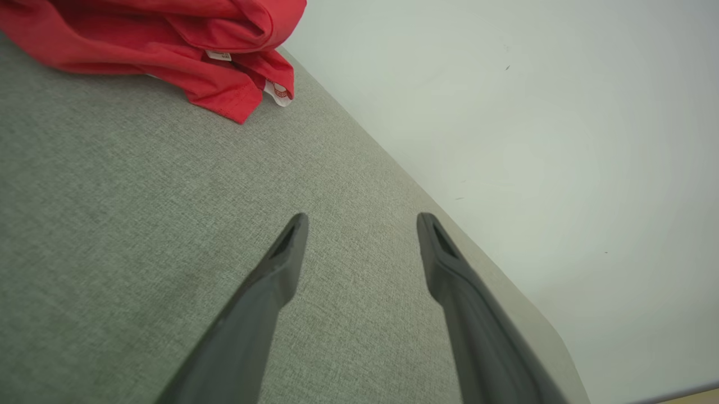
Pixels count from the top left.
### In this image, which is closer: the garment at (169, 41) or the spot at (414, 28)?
The garment at (169, 41), by the look of it.

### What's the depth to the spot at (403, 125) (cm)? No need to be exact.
Maybe 58 cm.

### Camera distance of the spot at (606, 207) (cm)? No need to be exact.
About 60 cm from the camera.

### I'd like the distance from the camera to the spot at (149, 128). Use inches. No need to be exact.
6 in or so.

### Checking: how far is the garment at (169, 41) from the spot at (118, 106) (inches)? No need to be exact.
Just about 2 in.

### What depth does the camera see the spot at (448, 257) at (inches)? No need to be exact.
About 3 in.

